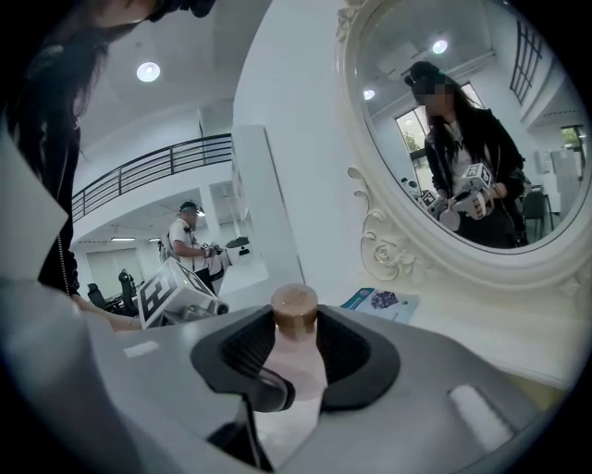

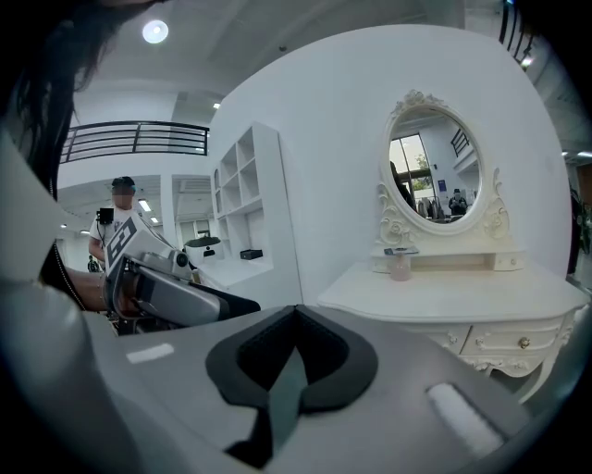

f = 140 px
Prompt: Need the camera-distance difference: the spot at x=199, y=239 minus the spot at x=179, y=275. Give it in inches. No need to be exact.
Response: 65 inches

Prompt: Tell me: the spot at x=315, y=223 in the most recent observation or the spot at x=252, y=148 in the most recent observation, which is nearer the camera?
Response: the spot at x=315, y=223 in the most recent observation

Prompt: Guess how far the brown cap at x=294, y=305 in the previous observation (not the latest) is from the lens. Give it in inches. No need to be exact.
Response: 4 inches

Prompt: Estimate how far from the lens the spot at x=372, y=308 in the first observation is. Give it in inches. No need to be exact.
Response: 10 inches

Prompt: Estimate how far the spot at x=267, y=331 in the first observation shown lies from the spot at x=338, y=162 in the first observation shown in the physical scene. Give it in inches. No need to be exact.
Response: 18 inches

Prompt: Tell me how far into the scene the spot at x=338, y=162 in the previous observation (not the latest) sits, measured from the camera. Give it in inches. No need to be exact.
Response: 15 inches

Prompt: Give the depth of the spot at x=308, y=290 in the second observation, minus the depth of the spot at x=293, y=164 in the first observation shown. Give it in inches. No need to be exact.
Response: 17 inches

